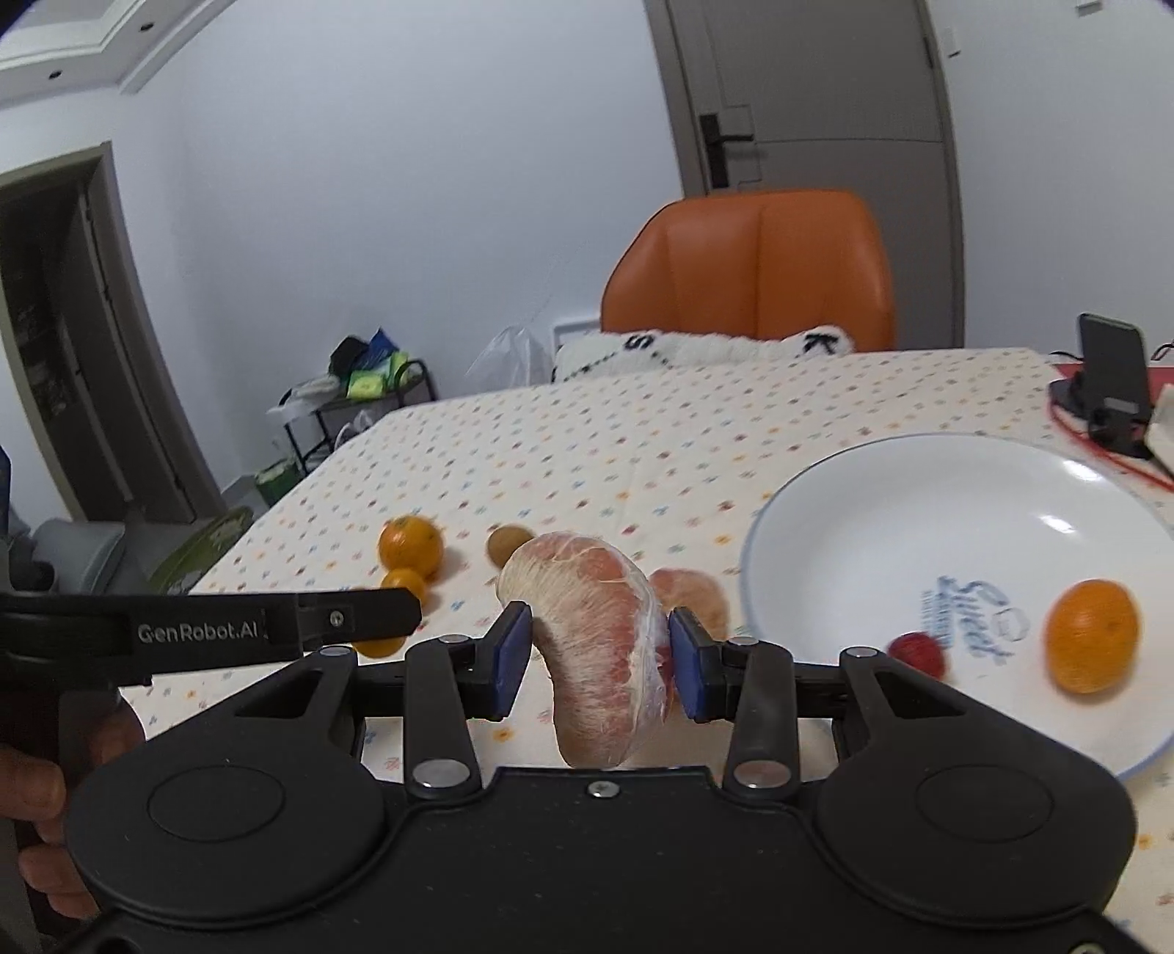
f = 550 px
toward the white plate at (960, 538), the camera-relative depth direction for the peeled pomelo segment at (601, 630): farther
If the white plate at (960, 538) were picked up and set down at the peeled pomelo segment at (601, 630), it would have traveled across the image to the left.
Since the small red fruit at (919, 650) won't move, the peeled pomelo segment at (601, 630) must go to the right in the image to meet it.
